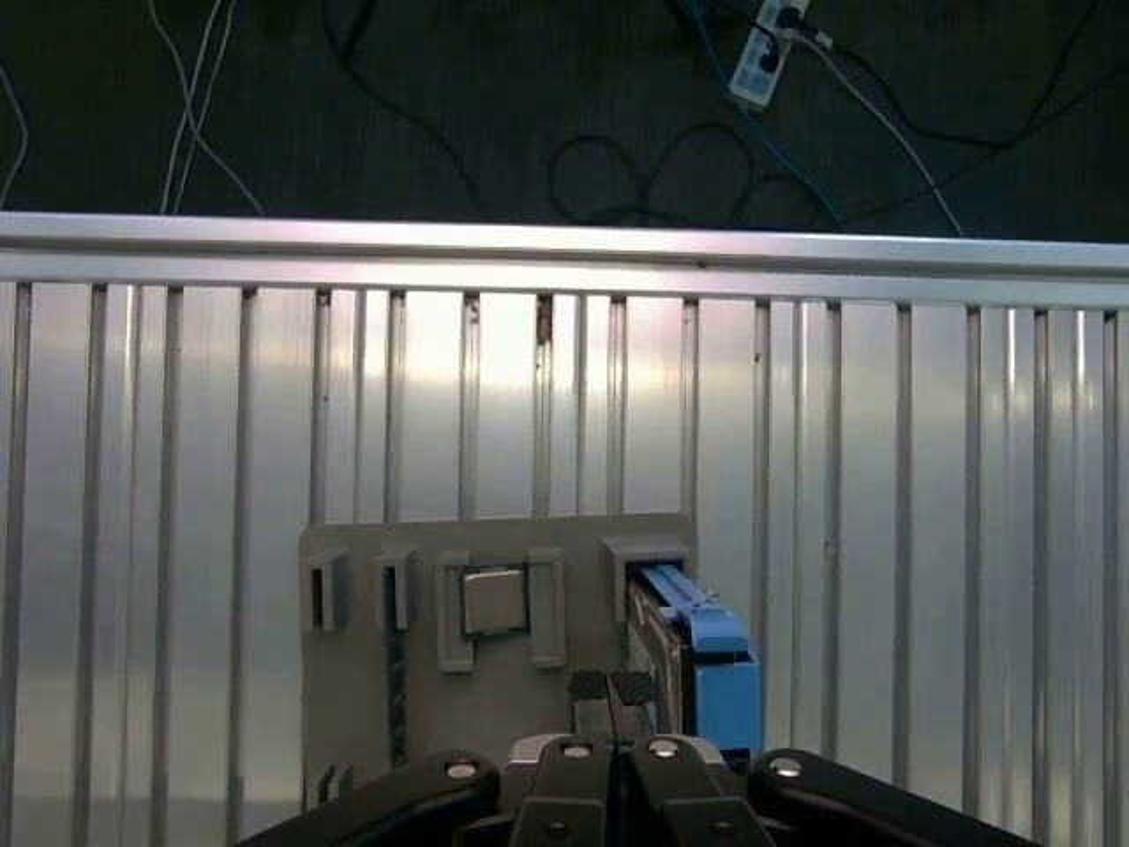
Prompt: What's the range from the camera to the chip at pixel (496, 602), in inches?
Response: About 14.1 in.

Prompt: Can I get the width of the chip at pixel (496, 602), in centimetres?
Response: About 3.2 cm.

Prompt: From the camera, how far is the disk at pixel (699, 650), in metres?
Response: About 0.213 m.

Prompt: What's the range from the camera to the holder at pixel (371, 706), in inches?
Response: About 14.3 in.

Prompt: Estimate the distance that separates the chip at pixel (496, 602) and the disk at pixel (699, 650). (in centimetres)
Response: About 16.4 cm.

